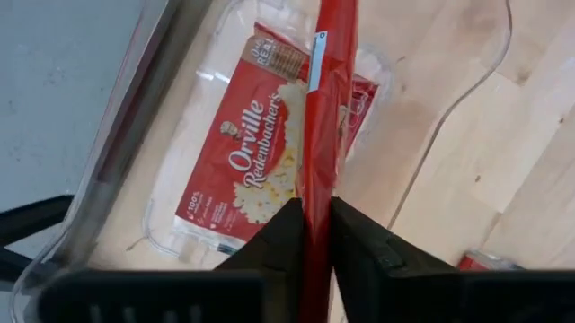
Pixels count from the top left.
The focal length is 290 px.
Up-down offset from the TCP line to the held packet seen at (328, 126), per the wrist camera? up 1.3 inches
